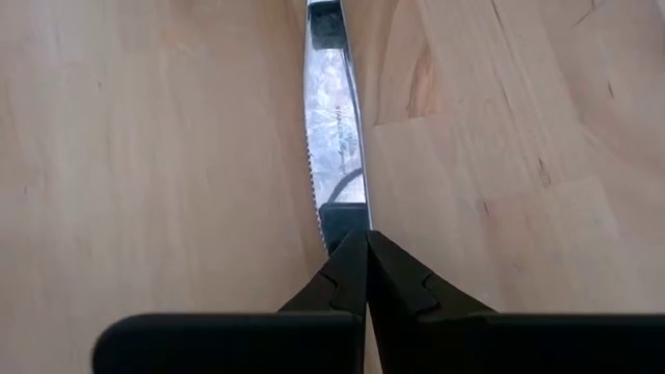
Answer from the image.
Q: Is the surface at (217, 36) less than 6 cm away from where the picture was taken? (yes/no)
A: no
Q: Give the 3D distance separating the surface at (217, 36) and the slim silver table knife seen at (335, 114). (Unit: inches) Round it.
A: 2 in
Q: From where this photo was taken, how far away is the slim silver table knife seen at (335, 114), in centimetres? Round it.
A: 11 cm
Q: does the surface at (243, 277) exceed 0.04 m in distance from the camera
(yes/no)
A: yes
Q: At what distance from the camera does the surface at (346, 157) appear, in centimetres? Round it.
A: 11 cm
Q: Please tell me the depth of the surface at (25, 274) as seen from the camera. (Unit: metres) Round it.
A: 0.10 m
